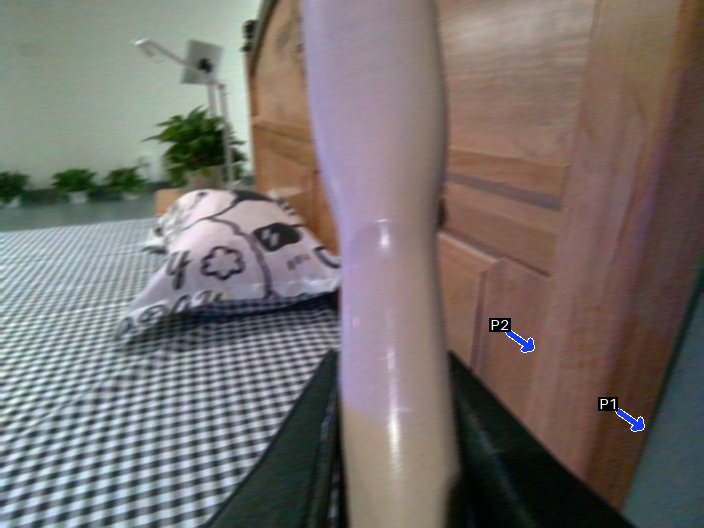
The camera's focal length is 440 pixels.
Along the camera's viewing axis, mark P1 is thirty-six centimetres out.
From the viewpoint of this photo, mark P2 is thirty-nine centimetres away.
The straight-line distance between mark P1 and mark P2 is eleven centimetres.
